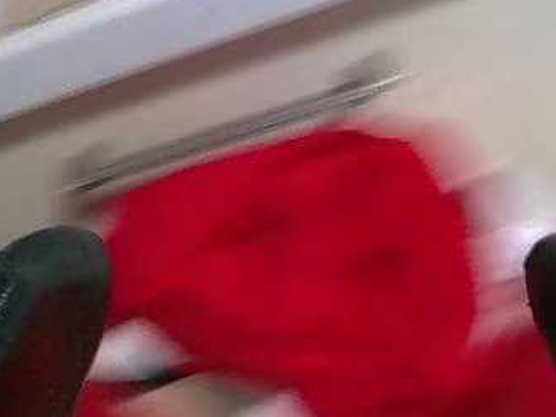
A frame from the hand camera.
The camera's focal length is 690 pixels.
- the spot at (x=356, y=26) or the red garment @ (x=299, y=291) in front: the red garment @ (x=299, y=291)
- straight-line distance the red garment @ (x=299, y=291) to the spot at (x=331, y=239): 3 cm
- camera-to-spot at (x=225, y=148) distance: 40 cm
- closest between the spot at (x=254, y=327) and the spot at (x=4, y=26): the spot at (x=254, y=327)
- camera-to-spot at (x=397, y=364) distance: 27 cm
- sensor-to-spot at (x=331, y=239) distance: 31 cm
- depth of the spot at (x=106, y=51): 36 cm
